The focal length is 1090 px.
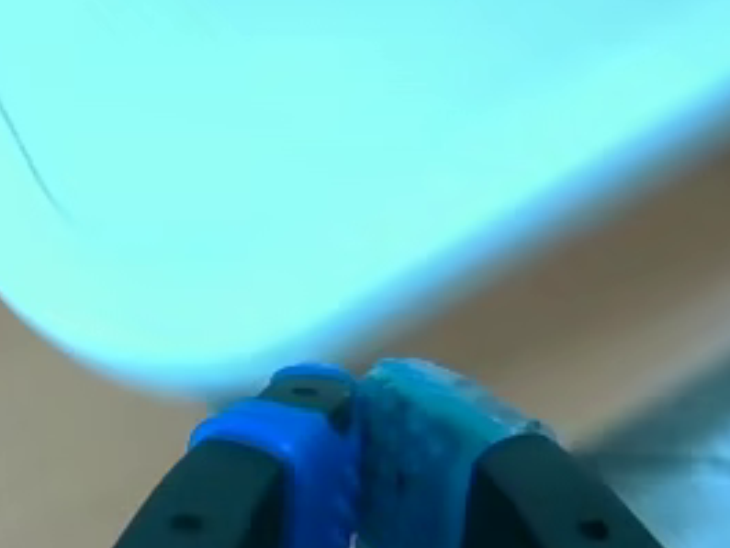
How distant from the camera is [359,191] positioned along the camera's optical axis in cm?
22.4

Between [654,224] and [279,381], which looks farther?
[654,224]

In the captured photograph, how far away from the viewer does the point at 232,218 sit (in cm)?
22.5

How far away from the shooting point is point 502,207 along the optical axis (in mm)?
224

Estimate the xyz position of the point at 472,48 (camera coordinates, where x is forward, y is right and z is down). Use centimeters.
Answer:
(23.0, 2.1, -4.6)

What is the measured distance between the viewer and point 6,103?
0.774 ft

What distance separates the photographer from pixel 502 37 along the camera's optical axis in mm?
230

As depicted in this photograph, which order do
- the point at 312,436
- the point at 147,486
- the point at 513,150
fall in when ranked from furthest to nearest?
1. the point at 147,486
2. the point at 513,150
3. the point at 312,436

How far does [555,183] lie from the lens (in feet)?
0.734

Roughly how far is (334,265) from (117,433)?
24.8cm

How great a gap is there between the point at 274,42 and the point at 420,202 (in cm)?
4.7

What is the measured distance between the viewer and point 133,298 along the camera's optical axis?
0.225 m

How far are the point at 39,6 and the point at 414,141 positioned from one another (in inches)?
3.57

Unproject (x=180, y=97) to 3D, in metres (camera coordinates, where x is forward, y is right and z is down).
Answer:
(0.233, -0.040, -0.037)

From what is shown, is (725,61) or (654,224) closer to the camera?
(725,61)

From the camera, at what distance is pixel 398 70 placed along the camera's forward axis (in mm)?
230

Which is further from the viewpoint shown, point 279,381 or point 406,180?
point 406,180

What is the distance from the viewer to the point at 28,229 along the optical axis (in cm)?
22.7

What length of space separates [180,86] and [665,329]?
0.259m

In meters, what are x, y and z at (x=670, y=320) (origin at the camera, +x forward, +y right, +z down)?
(0.433, 0.117, 0.019)

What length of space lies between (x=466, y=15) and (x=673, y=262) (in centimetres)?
23.5

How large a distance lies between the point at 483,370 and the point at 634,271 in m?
0.071

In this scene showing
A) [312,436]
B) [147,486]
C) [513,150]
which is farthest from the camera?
[147,486]
